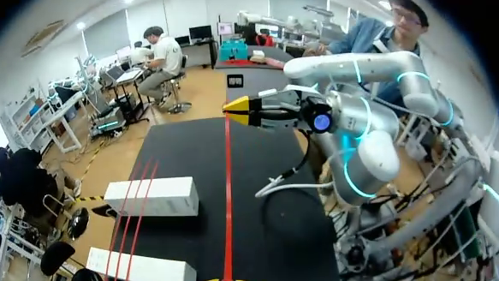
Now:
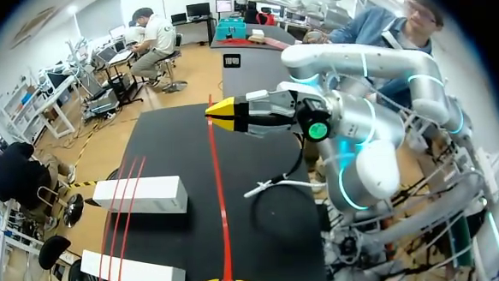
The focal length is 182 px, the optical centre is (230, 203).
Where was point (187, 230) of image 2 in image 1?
[197, 232]
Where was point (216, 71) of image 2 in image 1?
[220, 92]
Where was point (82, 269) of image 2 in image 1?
[88, 267]
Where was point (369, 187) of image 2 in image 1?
[372, 169]
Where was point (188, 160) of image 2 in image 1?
[199, 168]
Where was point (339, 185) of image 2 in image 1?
[345, 176]
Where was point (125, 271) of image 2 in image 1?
[134, 267]
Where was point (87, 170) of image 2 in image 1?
[93, 185]
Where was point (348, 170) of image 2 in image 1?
[352, 160]
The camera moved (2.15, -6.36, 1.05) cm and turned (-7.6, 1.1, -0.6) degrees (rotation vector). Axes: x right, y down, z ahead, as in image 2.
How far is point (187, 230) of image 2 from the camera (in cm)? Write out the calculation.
Match in image 1: (197, 232)
Lens distortion: small
Corrected for the turn = (197, 232) rotated by (7.6, -1.1, 0.6) degrees = (194, 207)
Shift in y = 207 - 230 = -23 px
Pixels from centre = 207 - 203 = 4 px
Depth = (focal length × move down - pixels from centre × move ahead) / shift = (182 × (-6.36) - 4 × 1.05) / (-23) = (-1157.52 - 4.2) / (-23) = -1161.72 / (-23) = 50.5 cm
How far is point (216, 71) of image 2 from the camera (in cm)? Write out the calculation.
Match in image 1: (220, 92)
Lens distortion: too large to triangulate
Estimated depth ≈ 229.3 cm
